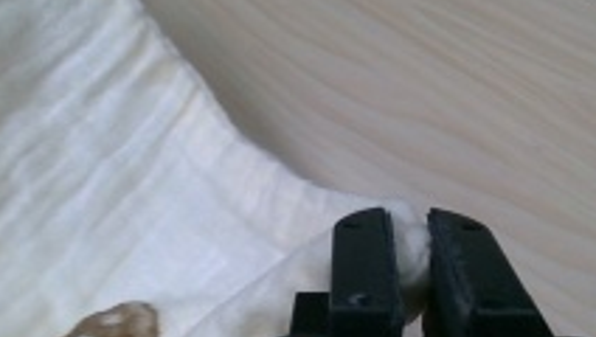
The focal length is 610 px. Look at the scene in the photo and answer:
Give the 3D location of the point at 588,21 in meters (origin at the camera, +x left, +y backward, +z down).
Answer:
(-0.140, -0.288, -0.071)

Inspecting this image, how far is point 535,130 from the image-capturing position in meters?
0.25

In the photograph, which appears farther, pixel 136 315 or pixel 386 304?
pixel 136 315

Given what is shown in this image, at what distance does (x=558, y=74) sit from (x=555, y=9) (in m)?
0.05

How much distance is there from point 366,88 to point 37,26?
5.51 inches

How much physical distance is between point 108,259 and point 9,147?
4.7cm

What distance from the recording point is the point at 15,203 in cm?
18.8

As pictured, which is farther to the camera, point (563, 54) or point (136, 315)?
point (563, 54)

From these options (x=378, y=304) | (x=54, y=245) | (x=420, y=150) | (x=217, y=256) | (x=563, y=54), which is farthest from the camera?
(x=563, y=54)

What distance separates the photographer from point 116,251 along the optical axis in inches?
7.00

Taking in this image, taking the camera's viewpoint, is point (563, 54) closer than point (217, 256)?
No

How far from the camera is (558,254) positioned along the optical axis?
0.692ft

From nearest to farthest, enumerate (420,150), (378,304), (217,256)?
1. (378,304)
2. (217,256)
3. (420,150)

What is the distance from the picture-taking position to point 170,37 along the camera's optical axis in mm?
324

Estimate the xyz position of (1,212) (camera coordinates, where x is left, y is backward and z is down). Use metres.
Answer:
(0.088, -0.188, 0.013)

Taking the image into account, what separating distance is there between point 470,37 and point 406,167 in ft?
0.28

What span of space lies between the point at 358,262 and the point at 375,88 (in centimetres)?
20.5

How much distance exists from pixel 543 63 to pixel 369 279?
0.23 metres

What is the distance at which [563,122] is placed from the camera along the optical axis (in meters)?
0.25

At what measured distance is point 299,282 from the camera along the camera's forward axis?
0.328ft

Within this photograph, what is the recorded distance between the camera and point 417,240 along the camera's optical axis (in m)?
0.09

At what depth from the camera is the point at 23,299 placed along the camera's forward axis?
0.18m

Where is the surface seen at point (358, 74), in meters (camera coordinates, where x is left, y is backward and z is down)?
(-0.029, -0.286, -0.043)
